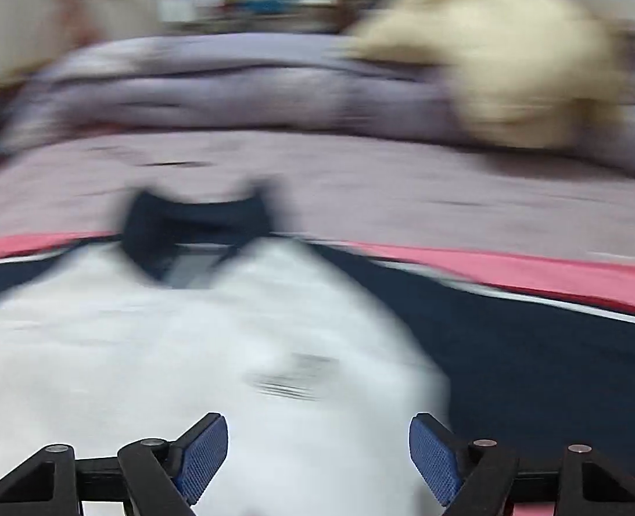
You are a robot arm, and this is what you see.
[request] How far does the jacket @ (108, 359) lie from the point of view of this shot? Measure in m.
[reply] That's 0.246 metres.
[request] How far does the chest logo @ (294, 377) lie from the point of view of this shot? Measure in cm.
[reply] It's 24.4 centimetres away.
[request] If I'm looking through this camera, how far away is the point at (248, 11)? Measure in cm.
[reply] The point at (248, 11) sits about 248.3 centimetres away.
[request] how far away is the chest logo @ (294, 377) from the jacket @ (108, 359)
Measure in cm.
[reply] Approximately 11.8 centimetres.
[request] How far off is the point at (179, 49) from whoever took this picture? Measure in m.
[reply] Roughly 0.831 metres from the viewpoint.
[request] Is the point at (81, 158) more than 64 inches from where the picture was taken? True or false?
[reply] false
